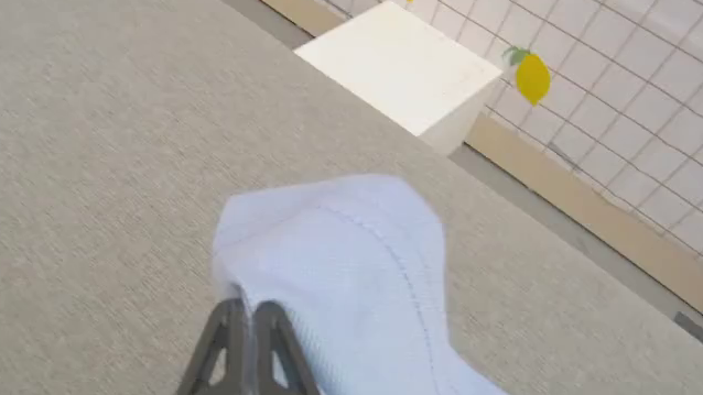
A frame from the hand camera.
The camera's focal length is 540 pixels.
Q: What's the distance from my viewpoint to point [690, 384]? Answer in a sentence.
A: The range from the camera to point [690, 384] is 0.326 m.
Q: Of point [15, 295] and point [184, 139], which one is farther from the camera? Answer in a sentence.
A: Of point [184, 139] and point [15, 295], the more distant from the viewpoint is point [184, 139].
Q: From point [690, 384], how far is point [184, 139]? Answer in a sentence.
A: The 3D distance between point [690, 384] and point [184, 139] comes to 0.319 m.
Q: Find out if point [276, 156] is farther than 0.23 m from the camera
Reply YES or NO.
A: YES.
